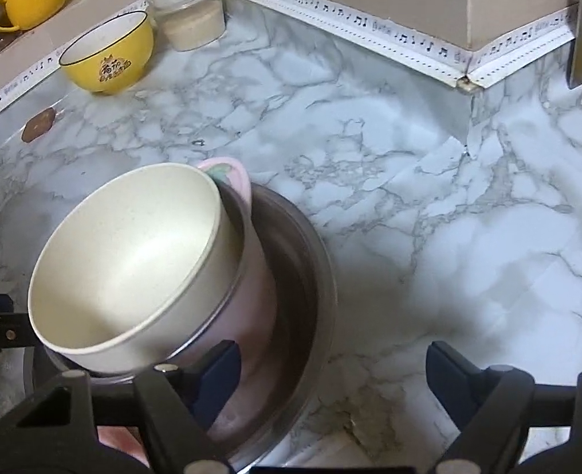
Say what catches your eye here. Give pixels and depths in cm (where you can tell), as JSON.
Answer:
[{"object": "cream bowl", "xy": [125, 264], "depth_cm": 23.5}, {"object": "yellow bowl", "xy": [107, 53], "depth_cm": 43.6}, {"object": "pink bowl", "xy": [251, 295]}, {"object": "steel dish", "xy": [308, 259], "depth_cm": 20.7}]

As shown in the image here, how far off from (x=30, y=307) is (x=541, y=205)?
1.023 feet

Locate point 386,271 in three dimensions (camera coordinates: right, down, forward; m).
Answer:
(0.058, 0.021, 0.256)

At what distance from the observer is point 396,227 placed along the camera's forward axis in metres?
0.28

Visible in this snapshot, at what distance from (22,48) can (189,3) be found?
260 millimetres

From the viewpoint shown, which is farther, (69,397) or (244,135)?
(244,135)

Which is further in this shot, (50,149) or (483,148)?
(50,149)

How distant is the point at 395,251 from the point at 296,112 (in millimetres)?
179

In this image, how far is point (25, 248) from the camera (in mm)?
366

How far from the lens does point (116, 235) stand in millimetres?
233

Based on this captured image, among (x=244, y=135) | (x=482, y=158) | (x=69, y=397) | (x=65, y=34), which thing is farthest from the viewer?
(x=65, y=34)

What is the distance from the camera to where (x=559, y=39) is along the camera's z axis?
0.28m

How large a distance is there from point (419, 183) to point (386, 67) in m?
0.11

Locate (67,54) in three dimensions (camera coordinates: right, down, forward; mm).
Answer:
(-310, -247, 486)

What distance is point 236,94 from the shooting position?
423mm

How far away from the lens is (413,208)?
28.1 cm

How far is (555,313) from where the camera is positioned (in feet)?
0.69

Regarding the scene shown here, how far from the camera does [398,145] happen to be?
1.055 feet
